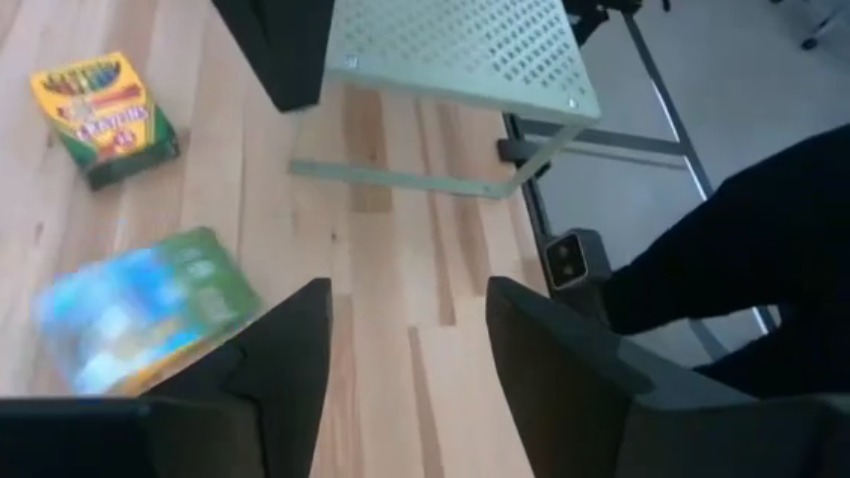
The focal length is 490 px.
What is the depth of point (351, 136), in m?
0.465
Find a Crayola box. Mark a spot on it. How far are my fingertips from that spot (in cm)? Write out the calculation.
Where the fingertips would meet: pixel (416, 296), depth ≈ 11.0 cm
Crayola box: pixel (104, 115), depth ≈ 37.0 cm
Ahead = object depth − fingertip depth = 37.0 − 11.0 = 26.0 cm
Right of the fingertips ≈ -21.3 cm
Down from the fingertips ≈ -9.2 cm
Total distance = √(ahead² + right² + down²) = √(26.0² + (-21.3)² + (-9.2)²) = 34.8 cm
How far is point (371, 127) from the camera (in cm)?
47.6
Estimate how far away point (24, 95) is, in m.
0.390
